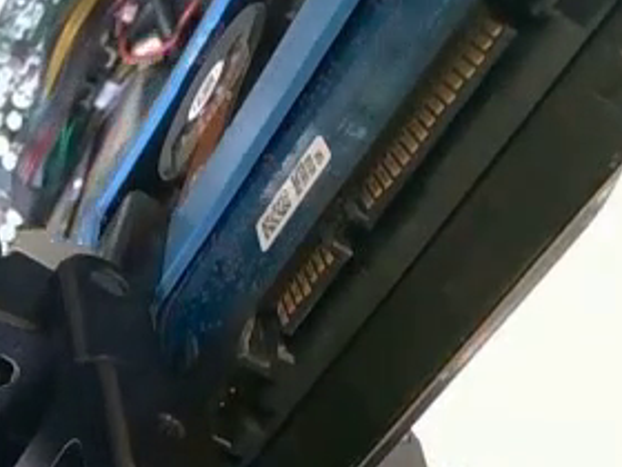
Estimate how far from the lens the spot at pixel (518, 130) is. Use centimetres.
9.3 cm
Not the pixel distance, the real one: how far is the spot at pixel (136, 98) from the spot at pixel (134, 319)? Use centimetres.
23.7 cm
For this image, determine the depth of the spot at pixel (107, 445). Use centimetres.
8.1 cm
depth of the spot at pixel (594, 363)
Use centimetres.
51.0 cm
What is the depth value of the spot at pixel (254, 145)? Use centimetres.
12.1 cm
So how far is the spot at pixel (107, 445) from the spot at pixel (594, 363)? Use centimetres.
46.7 cm
Tell me the distance from the viewpoint to the spot at pixel (134, 319). Use centimetres.
10.5 cm
Checking: how far is the spot at pixel (136, 98) from my camera right now? Use centimetres.
33.0 cm
